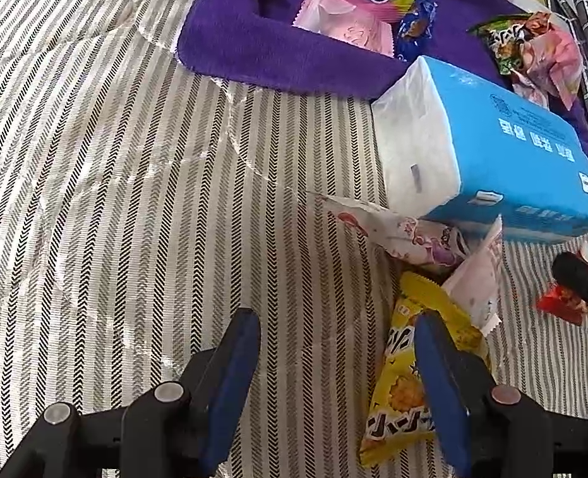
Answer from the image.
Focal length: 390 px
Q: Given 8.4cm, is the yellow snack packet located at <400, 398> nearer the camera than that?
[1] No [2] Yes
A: [1] No
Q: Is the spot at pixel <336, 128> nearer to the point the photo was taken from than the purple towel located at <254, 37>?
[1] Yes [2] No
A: [2] No
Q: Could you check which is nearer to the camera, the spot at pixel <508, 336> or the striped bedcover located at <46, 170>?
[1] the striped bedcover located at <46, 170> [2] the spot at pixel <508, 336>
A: [1] the striped bedcover located at <46, 170>
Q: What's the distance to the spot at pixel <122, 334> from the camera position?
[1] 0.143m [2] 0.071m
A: [1] 0.143m
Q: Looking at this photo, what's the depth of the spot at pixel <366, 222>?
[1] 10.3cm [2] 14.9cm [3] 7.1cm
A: [2] 14.9cm
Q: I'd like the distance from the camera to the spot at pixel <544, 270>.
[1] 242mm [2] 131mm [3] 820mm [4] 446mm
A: [1] 242mm
